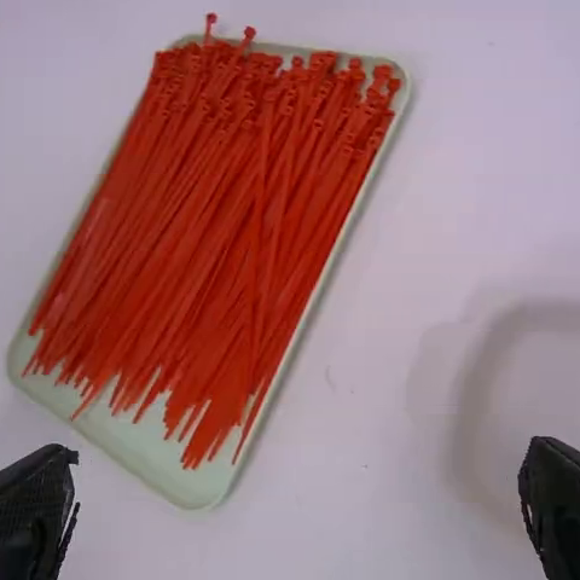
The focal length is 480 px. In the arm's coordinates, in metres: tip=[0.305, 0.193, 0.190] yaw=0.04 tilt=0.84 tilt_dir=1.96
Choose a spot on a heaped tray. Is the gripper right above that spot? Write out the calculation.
Heaped tray: at (184, 485)
Spot straight below the gripper: (434, 458)
Offset right in the image ≈ -0.180 m
Offset up in the image ≈ -0.017 m
Image right, in the arm's axes = (cos(yaw), sin(yaw)) = (cos(0.04), sin(0.04)) = (0.999, 0.040)
Image up, in the arm's axes = (-sin(yaw), cos(yaw)) = (-0.040, 0.999)
Move = offset right × image right + offset up × image up = -0.180 × (0.999, 0.040) + (-0.017) × (-0.040, 0.999) = (-0.179, -0.024) m
New position = tip + move = (0.305, 0.193) + (-0.179, -0.024) = (0.126, 0.169) m
Length of the move = √((-0.179)² + (-0.024)²) = 0.181 m
Lined up (within 0.02 m)? 0.181 ≥ 0.02, so no
